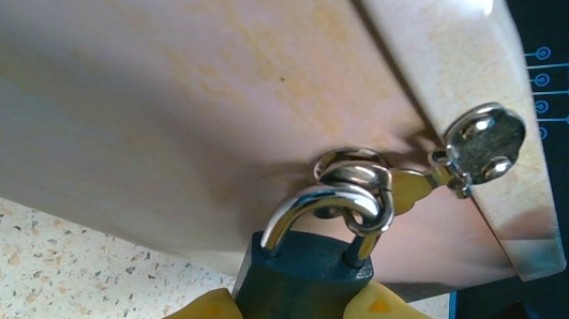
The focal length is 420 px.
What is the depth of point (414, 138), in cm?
6.6
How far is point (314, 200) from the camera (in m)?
0.069
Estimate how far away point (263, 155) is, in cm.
7.6
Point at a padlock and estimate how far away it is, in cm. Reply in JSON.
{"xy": [297, 283], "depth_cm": 7.6}
